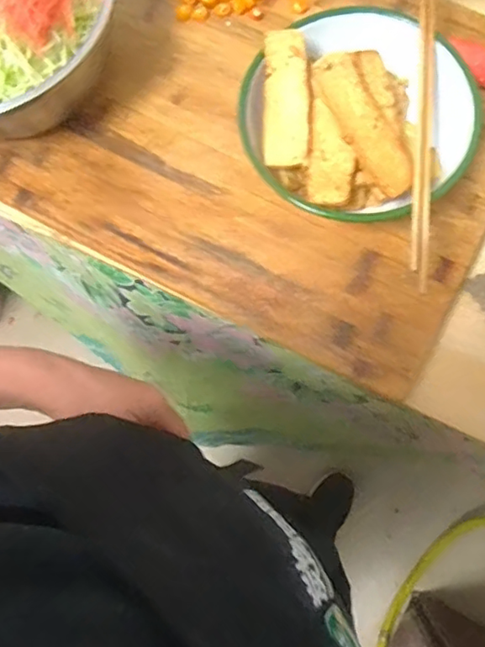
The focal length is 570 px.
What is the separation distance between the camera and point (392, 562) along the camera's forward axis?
3.925 feet

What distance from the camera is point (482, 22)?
1.642ft

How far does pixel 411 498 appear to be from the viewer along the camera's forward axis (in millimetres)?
1184

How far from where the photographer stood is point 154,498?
0.318m

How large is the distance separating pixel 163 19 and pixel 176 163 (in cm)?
14.7

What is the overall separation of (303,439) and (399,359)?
49.3 centimetres

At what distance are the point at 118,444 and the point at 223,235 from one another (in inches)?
8.62

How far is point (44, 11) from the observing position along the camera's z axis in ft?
1.444

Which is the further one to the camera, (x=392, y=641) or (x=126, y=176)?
(x=392, y=641)

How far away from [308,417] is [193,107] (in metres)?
0.464

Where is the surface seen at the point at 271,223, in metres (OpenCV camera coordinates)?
(0.027, -0.087, 0.491)

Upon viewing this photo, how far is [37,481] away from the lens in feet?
0.931

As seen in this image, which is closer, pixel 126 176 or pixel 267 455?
pixel 126 176

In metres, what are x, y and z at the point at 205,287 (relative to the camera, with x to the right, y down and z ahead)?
(-0.029, -0.031, 0.485)

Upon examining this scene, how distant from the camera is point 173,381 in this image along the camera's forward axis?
878 millimetres

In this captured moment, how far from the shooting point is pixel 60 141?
1.735 ft

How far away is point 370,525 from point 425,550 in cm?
12.7

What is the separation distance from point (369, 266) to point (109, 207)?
0.764 ft

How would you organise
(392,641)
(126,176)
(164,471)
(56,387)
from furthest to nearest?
(392,641), (126,176), (56,387), (164,471)

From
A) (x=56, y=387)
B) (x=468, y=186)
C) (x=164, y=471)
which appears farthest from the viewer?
(x=468, y=186)

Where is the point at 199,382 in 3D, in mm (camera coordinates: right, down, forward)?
(-59, 86, 841)

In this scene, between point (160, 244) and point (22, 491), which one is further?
point (160, 244)

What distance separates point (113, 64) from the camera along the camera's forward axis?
540mm
